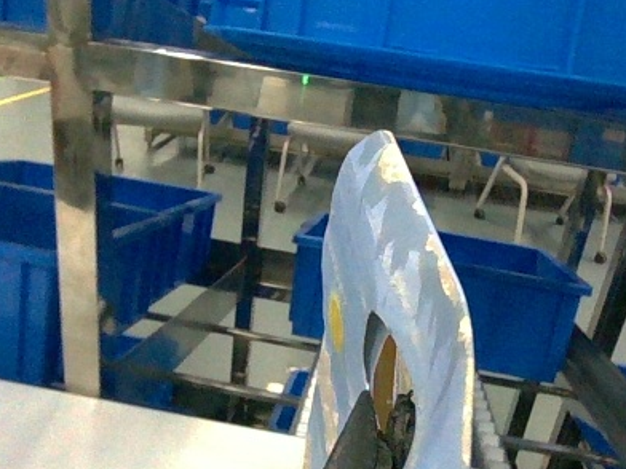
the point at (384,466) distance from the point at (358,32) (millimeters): 442
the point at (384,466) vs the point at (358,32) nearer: point at (384,466)
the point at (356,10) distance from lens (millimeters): 480
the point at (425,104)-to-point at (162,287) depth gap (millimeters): 625
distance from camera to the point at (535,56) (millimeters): 470
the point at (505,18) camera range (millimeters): 469
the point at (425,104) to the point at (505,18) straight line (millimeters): 83
